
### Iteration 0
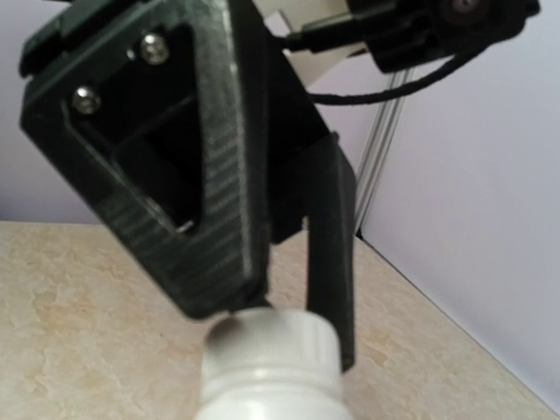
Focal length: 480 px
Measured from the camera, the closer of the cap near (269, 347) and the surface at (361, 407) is the cap near (269, 347).

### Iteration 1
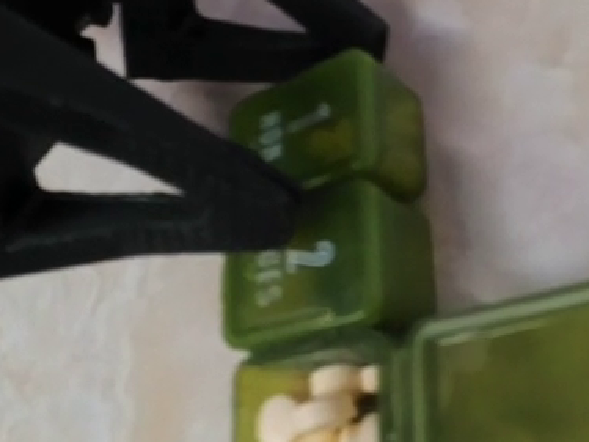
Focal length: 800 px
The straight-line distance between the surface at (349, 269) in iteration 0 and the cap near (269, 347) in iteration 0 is 4.6cm.
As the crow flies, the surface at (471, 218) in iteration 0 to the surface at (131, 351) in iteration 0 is 55.7cm.
